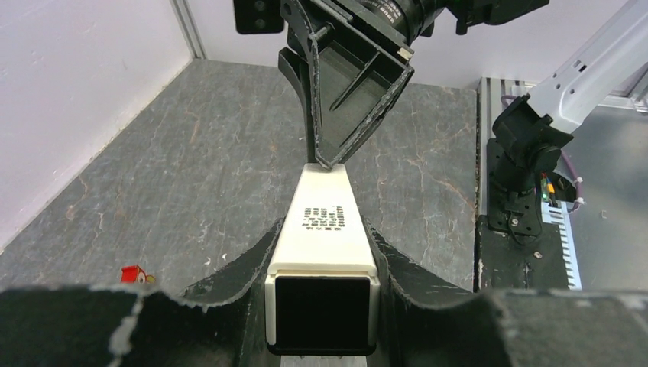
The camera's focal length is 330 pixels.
Point (407, 18) lies at roughly 9.8 in from the camera.
Between point (261, 219) and point (343, 340), the one that comes first in depth is point (343, 340).
The picture puts point (617, 212) at a depth of 19.6 in.
A straight line from point (343, 340) to point (261, 219) would be 18.0 in long.
The estimated depth of point (482, 126) from the camera is 25.2 in.
The distance between the lens and point (500, 109) is 26.3 in.
Seen from the camera, point (506, 213) lies at a depth of 19.6 in.
